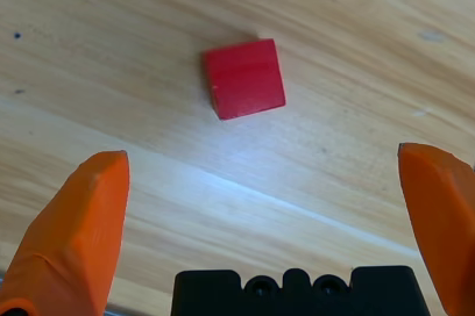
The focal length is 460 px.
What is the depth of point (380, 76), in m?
0.32
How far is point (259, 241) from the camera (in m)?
0.33
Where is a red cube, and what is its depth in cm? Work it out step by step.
Location: (243, 73)
Edge pixels: (210, 86), (280, 71)
Size in pixels = sqrt((280 - 210)**2 + (86 - 71)**2) = 72 px
Actual size ~ 4.1 cm
Distance = focal length * actual size / size in pixels = 460 * 4.1 / 72 = 26.2 cm
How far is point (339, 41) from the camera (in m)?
0.31
